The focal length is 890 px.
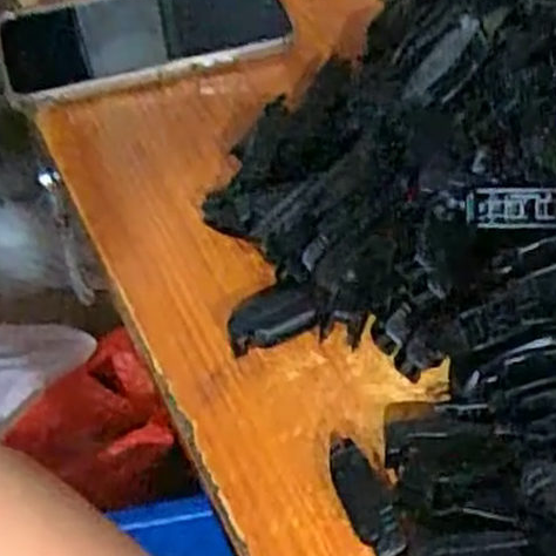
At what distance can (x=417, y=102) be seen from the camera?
410mm

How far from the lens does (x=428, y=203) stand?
376 millimetres

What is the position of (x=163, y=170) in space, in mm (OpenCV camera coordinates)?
(-60, -57, 471)

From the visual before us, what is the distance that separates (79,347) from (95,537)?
67.7 cm

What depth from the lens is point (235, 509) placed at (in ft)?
1.16

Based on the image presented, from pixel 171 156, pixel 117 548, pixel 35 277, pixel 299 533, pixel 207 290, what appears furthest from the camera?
pixel 35 277

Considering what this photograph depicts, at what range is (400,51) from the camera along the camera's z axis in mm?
449

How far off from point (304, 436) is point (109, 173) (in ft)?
0.62

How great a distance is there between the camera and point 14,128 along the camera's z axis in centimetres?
133.0

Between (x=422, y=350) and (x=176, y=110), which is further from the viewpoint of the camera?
(x=176, y=110)

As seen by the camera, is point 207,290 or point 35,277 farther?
point 35,277

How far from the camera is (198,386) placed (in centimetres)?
39.1

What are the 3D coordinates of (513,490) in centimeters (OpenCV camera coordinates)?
(8.7, 7.9, 32.9)

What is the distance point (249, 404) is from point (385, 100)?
0.518 ft

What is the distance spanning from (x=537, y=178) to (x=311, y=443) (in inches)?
5.62

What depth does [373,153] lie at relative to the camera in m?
0.41

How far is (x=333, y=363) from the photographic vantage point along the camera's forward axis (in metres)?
0.40

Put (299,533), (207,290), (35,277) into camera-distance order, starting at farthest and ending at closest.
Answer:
(35,277)
(207,290)
(299,533)

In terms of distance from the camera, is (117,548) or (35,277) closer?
(117,548)

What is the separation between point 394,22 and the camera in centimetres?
50.2

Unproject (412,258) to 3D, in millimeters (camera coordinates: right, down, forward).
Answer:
(57, -8, 374)

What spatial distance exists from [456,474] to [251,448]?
8.5 centimetres

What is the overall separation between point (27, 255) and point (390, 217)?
2.787 feet
